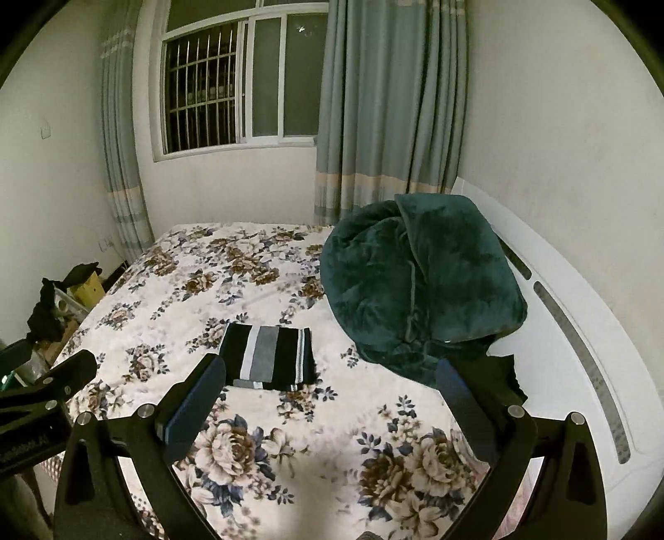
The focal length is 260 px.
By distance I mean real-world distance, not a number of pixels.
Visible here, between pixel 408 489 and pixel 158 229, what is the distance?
2462mm

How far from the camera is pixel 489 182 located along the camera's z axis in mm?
1020

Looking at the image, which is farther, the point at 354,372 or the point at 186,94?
the point at 186,94

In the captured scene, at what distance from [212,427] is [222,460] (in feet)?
0.347

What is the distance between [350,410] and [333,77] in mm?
1592

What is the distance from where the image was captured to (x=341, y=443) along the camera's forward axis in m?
0.587

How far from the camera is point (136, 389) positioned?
0.621 meters

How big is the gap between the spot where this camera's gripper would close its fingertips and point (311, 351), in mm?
739

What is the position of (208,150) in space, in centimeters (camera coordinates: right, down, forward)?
(-86.8, -94.6, 154.7)

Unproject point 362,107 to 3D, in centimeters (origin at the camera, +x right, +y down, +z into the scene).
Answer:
(20.5, -104.3, 128.3)

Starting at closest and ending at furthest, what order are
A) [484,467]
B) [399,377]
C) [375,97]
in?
[484,467], [399,377], [375,97]

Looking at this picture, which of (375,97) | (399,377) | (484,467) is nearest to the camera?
(484,467)

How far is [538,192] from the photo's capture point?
2.204 feet

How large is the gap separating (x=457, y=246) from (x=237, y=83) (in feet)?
5.773

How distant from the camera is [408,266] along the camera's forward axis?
0.898m

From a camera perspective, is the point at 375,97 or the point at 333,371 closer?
the point at 333,371

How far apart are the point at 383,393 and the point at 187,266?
1101mm

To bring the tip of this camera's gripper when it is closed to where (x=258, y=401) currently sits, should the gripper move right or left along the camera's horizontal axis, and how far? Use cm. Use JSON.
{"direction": "left", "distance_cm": 20.4}

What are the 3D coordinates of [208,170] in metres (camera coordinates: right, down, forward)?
(-0.877, -0.807, 1.617)

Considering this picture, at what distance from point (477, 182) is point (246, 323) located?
4.325 feet

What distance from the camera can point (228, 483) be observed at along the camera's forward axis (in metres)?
0.460

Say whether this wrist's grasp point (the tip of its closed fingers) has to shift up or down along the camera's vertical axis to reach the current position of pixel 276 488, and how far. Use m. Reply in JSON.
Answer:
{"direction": "down", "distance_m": 0.471}

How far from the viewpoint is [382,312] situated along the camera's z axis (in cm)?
83.3

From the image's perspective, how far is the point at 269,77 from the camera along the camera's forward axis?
1.311 meters

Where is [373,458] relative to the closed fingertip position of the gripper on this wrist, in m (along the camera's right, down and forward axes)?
(0.117, 0.426, 0.422)

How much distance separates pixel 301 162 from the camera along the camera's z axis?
156.0 cm

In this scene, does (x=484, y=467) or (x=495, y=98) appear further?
(x=495, y=98)
